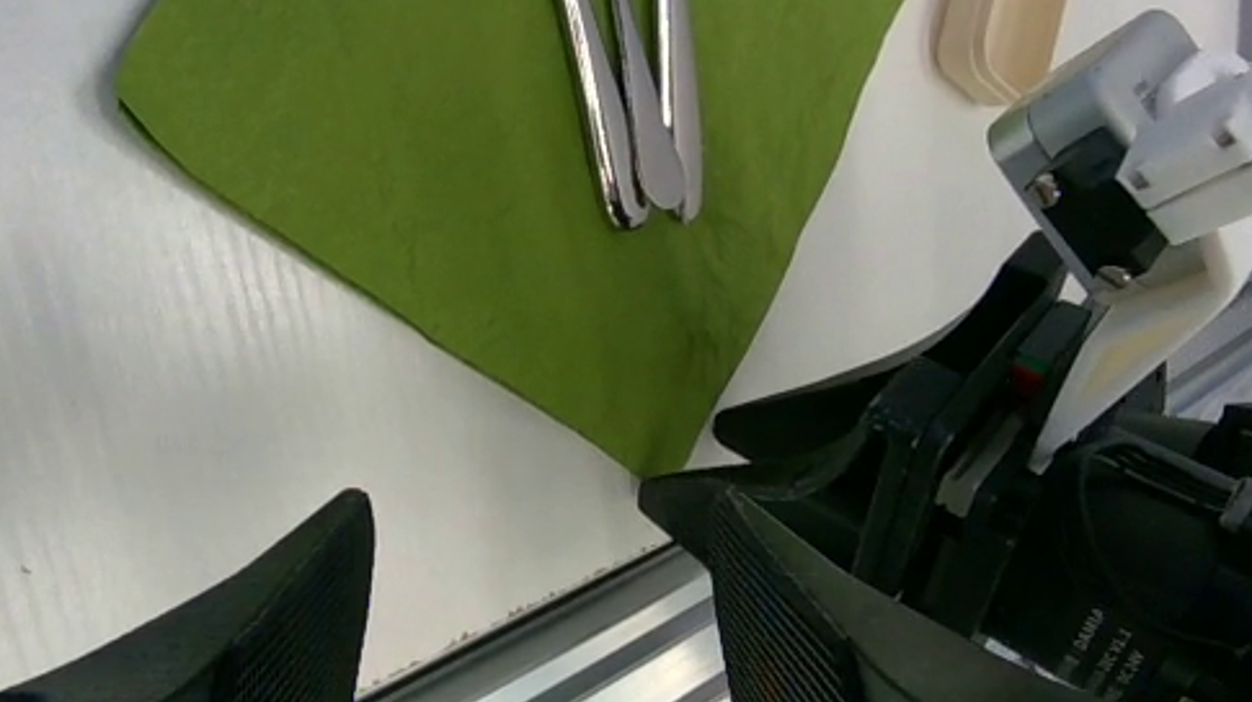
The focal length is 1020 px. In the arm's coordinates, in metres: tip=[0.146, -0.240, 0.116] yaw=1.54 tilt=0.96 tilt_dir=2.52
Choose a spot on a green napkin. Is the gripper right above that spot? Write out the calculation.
Green napkin: pixel (347, 63)
Spot straight below the gripper: (258, 432)
Error right in the image ≈ 0.020 m
Error up in the image ≈ 0.083 m
Image right, in the arm's axes = (cos(yaw), sin(yaw)) = (cos(1.54), sin(1.54)) = (0.031, 1.000)
Image up, in the arm's axes = (-sin(yaw), cos(yaw)) = (-1.000, 0.031)
Move = error right × image right + error up × image up = 0.020 × (0.031, 1.000) + 0.083 × (-1.000, 0.031) = (-0.082, 0.023) m
Goal = tip + move = (0.146, -0.240) + (-0.082, 0.023) = (0.064, -0.217) m
Distance to move = √((-0.082)² + 0.023²) = 0.085 m
Lined up (within 0.02 m)? 0.085 ≥ 0.02, so no
